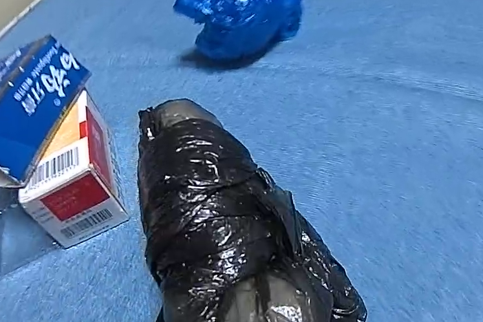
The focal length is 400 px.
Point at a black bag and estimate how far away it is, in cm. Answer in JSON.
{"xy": [254, 288], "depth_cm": 9.3}
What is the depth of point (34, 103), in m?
0.193
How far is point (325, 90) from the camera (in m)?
0.237
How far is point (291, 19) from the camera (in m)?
0.275
